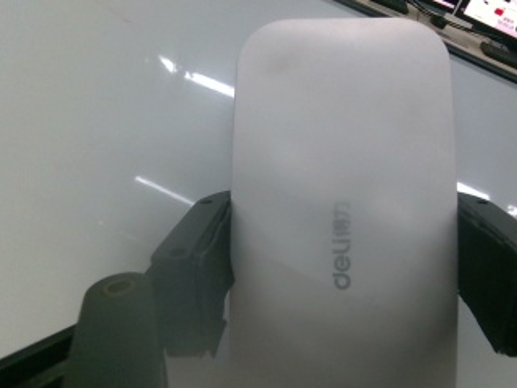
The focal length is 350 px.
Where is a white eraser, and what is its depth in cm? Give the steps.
Location: (344, 304)
Endpoints: (233, 203), (456, 203)
Span in pixels = 456 - 233 = 223 px
Physical span ~ 5.7 cm
Depth = focal length * physical span / span in pixels = 350 * 5.7 / 223 = 8.9 cm
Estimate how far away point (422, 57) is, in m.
0.10
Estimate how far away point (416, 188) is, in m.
0.09
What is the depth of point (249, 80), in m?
0.10
